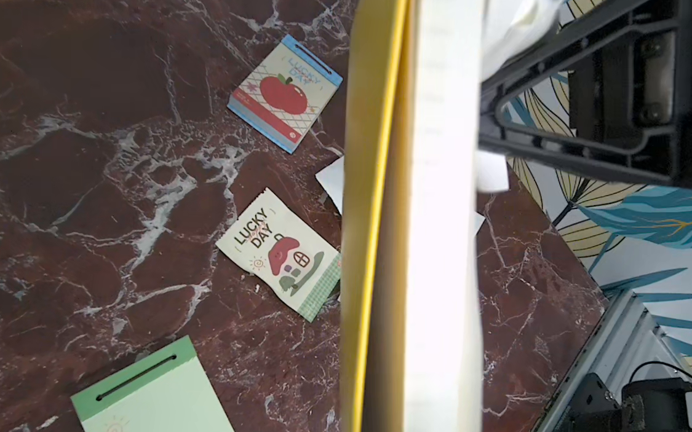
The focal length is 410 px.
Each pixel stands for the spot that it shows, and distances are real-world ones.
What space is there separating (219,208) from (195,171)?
45mm

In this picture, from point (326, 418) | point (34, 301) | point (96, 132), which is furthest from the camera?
point (96, 132)

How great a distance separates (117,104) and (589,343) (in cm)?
69.0

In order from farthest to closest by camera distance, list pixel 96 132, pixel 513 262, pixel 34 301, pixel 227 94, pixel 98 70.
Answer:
pixel 513 262
pixel 227 94
pixel 98 70
pixel 96 132
pixel 34 301

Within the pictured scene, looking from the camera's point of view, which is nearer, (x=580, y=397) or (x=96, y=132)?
(x=96, y=132)

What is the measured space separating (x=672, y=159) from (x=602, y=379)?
560 mm

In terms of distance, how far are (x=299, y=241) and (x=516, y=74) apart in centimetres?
33.6

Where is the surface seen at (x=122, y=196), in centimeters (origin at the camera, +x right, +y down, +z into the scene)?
(-21.4, -1.6, 39.7)

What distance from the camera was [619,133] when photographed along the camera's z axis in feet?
0.530

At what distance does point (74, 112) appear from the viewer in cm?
41.4

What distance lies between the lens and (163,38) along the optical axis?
50.6cm

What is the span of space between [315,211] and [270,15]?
0.970 feet

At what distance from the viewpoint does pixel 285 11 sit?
0.628 meters

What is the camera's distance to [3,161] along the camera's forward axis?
36.6cm

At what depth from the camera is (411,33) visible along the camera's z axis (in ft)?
0.246

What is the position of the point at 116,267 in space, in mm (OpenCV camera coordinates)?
(-205, 44, 366)

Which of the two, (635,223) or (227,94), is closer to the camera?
(227,94)

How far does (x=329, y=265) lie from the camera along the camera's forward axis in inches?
18.26

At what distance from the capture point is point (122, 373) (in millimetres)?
315

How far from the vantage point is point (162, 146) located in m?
0.440

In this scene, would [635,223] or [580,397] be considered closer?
[580,397]

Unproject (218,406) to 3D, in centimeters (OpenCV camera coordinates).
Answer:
(-10.8, 15.1, 33.7)

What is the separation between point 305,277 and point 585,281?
495 millimetres
